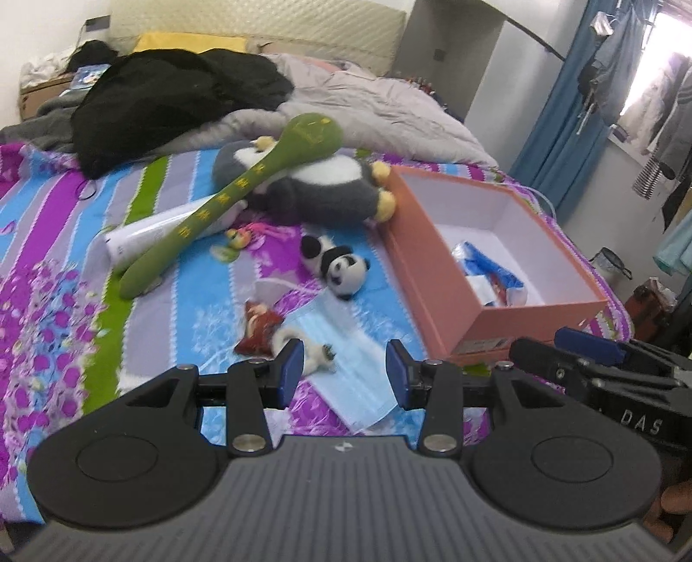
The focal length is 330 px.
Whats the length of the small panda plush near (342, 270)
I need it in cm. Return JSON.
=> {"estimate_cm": 10}
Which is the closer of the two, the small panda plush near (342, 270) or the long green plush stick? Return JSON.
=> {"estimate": "small panda plush"}
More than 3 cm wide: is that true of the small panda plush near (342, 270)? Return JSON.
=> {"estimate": true}
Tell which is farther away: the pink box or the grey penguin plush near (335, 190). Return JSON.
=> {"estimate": "pink box"}
